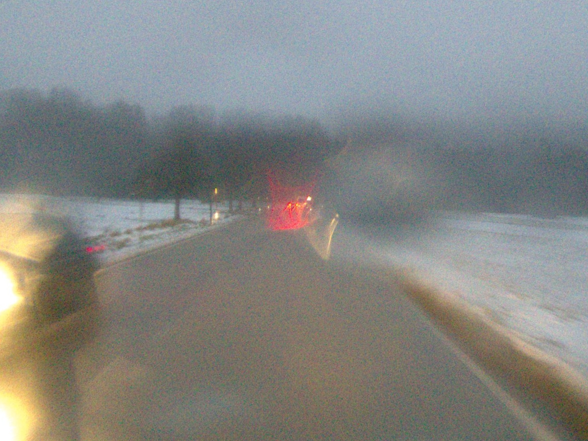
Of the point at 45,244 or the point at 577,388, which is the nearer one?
the point at 577,388

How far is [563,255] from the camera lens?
36.8 meters

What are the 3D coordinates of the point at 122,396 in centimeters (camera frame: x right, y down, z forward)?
(-140, 137, 605)

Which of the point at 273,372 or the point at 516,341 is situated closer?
the point at 273,372

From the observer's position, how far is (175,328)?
8.97 metres

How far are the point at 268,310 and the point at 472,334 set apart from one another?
10.1 feet

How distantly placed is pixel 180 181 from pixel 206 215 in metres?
6.87

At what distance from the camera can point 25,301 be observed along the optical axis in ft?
26.8

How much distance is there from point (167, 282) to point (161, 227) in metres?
26.8

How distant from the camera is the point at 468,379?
6.35 m

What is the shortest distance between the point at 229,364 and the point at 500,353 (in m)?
2.81

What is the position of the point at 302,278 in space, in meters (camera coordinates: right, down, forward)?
(0.17, 1.14, 15.03)

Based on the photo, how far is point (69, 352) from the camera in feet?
25.4

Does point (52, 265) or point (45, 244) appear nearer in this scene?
point (52, 265)

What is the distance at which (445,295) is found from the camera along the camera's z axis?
12.1 meters

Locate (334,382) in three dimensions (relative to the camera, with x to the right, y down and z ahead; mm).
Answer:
(354, 1347, 6377)

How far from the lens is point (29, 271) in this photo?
815cm

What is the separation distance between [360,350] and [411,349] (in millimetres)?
548

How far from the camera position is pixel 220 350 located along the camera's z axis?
7749mm

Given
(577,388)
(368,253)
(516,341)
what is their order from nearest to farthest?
(577,388) < (516,341) < (368,253)

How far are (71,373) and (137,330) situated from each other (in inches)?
79.9

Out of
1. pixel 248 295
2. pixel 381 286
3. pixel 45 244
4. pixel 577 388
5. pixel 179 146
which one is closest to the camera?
pixel 577 388

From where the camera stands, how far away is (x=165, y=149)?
182 feet
